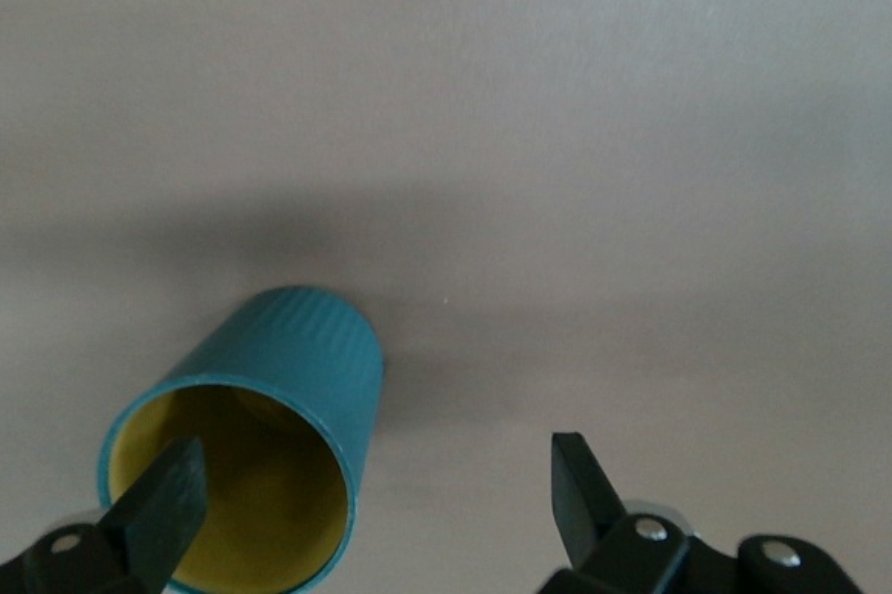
I want to point straight at the cup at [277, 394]. In my camera view, up or down? Use a full sentence.

For the jaws to point directly at the cup, the camera frame direction is up.

Figure out whether the cup lies left or right of the hand. Use a full sentence.

For alignment with the cup, the direction of travel is left.

